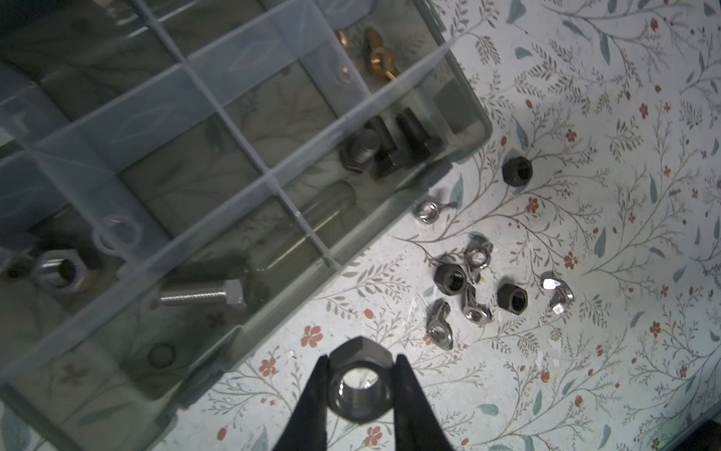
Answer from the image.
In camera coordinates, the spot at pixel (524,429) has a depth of 0.250 m.
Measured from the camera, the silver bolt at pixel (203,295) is 0.155 m away.
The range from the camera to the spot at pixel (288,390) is 0.189 m.
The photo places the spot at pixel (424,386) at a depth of 0.220 m.
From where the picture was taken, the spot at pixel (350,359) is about 0.083 m away.
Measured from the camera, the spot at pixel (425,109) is 0.218 m away.
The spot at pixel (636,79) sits 0.301 m from the camera.
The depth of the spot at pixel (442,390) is 0.225 m.
